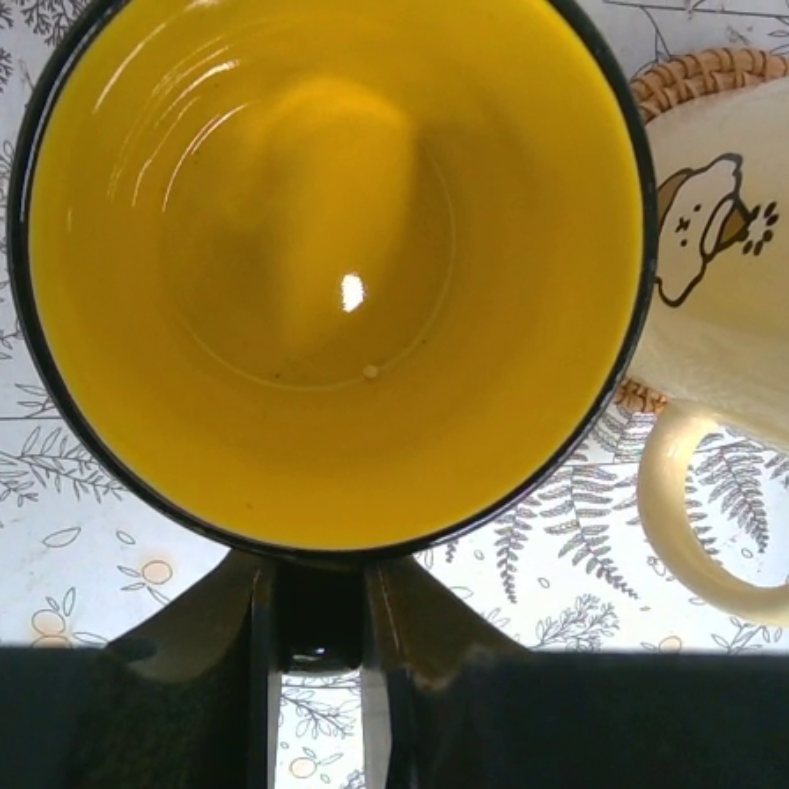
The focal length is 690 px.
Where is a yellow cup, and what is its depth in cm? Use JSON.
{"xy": [331, 245], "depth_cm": 15.7}
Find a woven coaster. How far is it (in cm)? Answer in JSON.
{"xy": [689, 78], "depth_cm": 17.5}
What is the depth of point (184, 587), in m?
0.21
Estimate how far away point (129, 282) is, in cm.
12.6
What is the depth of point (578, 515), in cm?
21.8
